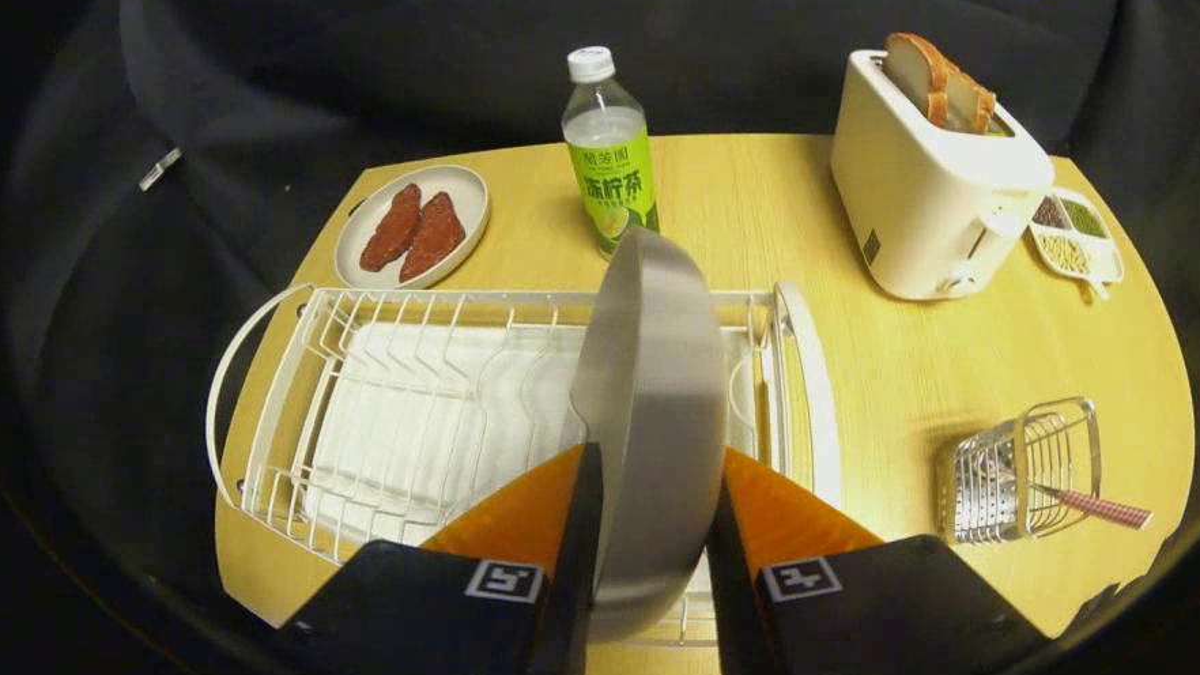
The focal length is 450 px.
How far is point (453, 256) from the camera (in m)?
0.391
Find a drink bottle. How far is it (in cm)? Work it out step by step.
Pixel: (608, 154)
Endpoints: (570, 157), (646, 135)
Apparent size = √((646 − 570)² + (157 − 135)²) = 79 px
Physical size ≈ 5.6 cm
Depth = focal length × physical size / apparent size = 450 × 5.6 / 79 = 31.9 cm
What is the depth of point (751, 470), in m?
0.119
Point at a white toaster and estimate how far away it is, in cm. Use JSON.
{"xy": [929, 185], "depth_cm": 25.0}
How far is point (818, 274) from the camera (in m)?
0.366
